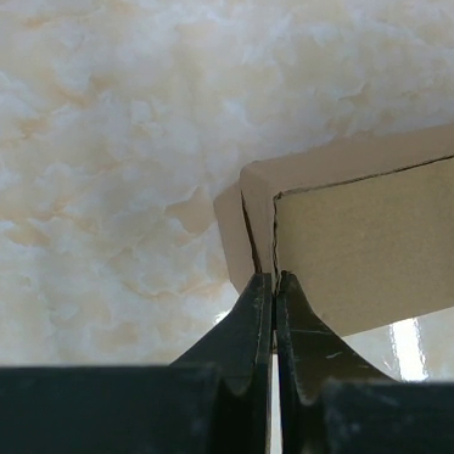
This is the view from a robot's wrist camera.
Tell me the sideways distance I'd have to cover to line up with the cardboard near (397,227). Right 42 mm.
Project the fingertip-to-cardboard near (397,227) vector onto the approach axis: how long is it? 25 mm.
